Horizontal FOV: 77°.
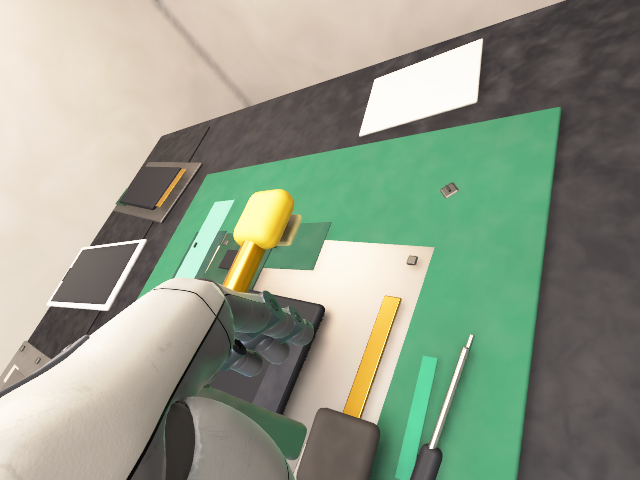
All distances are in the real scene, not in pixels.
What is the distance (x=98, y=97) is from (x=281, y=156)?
4.602 feet

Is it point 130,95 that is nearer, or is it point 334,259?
point 334,259

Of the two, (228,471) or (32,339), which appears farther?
(32,339)

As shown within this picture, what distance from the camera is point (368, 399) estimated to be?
1.695 ft

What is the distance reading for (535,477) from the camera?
38.8cm

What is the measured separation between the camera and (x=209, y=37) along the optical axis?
7.307ft

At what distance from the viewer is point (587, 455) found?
37.5 centimetres

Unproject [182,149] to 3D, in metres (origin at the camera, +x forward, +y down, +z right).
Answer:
(1.378, -0.308, -0.467)

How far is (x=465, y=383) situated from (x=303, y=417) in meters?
0.225

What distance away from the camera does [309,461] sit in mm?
471

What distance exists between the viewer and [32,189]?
170.3cm

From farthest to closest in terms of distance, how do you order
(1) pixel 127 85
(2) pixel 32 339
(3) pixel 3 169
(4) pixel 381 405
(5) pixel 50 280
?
(1) pixel 127 85
(5) pixel 50 280
(3) pixel 3 169
(2) pixel 32 339
(4) pixel 381 405

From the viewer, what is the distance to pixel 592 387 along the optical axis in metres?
0.400

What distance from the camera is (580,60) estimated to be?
62.8cm

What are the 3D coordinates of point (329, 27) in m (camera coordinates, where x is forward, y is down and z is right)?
(1.921, -1.007, 0.045)

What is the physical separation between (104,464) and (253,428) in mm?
37

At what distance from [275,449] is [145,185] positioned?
1.381m

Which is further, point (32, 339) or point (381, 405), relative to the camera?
point (32, 339)

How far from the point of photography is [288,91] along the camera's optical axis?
238.6cm

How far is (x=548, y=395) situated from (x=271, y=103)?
1023 millimetres

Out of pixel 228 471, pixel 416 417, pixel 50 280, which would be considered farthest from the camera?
pixel 50 280

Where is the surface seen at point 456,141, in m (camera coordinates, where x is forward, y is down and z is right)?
(0.673, -0.163, 0.227)

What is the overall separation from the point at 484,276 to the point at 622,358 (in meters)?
0.163
